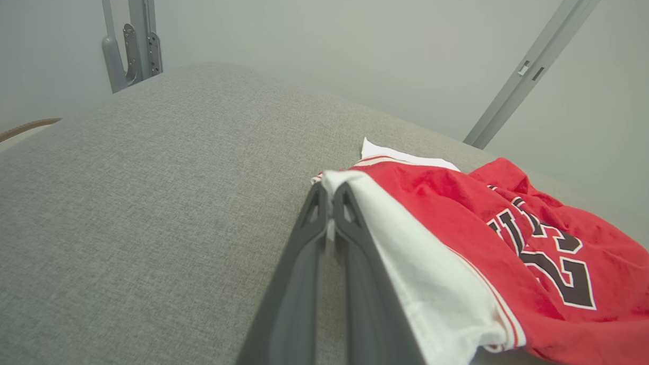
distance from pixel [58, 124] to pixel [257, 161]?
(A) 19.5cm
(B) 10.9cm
A
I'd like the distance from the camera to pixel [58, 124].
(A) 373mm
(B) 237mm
B
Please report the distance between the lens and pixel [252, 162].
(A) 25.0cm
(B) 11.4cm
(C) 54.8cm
A
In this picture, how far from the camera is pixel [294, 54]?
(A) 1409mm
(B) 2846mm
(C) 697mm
C
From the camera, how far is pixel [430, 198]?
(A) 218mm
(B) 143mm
A
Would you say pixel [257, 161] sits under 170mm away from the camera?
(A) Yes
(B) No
B
